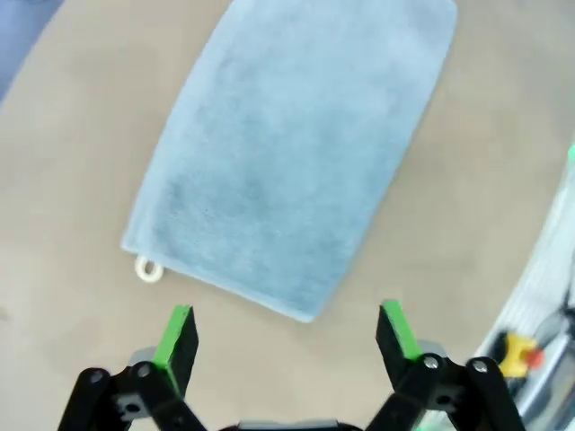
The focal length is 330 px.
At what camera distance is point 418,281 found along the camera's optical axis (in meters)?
0.31

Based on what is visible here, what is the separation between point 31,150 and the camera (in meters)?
0.23

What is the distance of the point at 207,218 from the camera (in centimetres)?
26.3

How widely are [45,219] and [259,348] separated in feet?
0.76

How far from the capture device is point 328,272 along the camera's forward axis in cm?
28.7

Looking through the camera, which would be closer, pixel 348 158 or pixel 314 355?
pixel 348 158

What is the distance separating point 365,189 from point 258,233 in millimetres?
101

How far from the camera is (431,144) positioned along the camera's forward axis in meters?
0.29

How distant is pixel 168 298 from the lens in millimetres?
267

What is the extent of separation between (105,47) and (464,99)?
0.35 meters

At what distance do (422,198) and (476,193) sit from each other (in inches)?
2.84

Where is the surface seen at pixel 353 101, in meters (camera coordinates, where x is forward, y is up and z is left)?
(0.268, 0.105, -0.059)

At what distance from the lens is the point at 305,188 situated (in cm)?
27.3

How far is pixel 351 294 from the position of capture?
29.5 cm

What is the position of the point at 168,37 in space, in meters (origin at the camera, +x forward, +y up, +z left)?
(0.235, 0.157, 0.100)

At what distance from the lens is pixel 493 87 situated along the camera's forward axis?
0.29m

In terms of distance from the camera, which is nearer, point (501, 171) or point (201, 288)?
point (201, 288)

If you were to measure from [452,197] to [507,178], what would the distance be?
88 millimetres

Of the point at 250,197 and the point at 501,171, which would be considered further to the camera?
the point at 501,171

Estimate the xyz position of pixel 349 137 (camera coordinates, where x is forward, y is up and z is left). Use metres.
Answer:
(0.273, 0.072, -0.055)

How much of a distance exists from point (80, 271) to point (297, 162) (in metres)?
0.22
